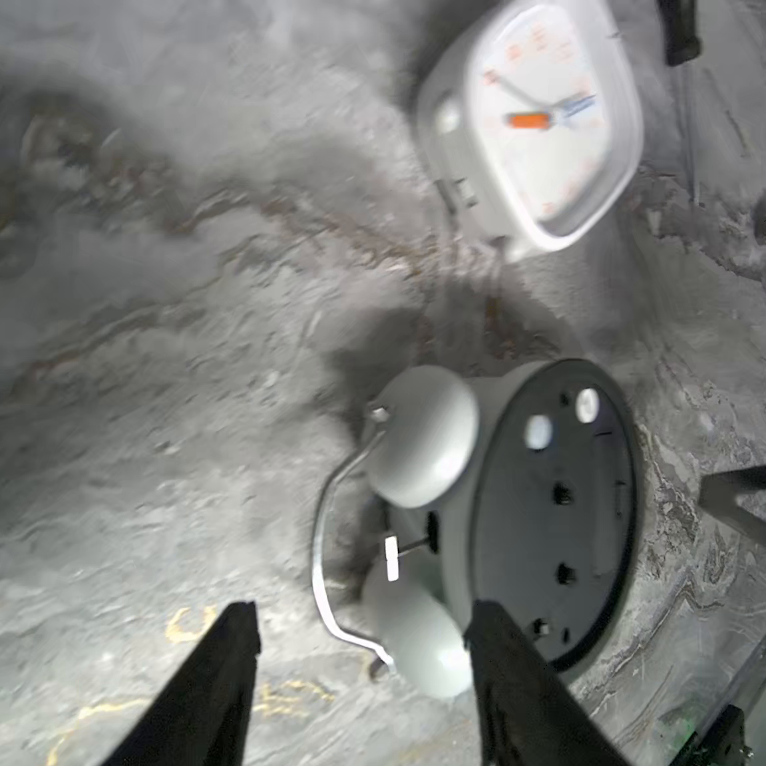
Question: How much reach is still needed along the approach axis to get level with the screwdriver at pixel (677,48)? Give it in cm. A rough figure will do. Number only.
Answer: 34

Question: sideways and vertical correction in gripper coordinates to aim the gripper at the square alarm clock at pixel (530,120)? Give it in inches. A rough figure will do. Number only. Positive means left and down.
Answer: -3, -4

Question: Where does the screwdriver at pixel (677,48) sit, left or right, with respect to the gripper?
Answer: right

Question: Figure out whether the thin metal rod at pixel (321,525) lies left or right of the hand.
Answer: left

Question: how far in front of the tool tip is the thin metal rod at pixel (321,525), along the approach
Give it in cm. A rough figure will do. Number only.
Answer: 7

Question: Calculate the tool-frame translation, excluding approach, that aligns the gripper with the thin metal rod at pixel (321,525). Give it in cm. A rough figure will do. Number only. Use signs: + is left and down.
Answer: 2, 4

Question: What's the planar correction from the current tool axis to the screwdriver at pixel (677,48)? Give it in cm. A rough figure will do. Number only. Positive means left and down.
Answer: -23, -14

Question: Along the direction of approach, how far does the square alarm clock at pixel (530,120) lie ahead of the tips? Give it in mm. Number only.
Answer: 148

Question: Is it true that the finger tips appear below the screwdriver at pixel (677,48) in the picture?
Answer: yes

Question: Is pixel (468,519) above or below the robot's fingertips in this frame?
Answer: above

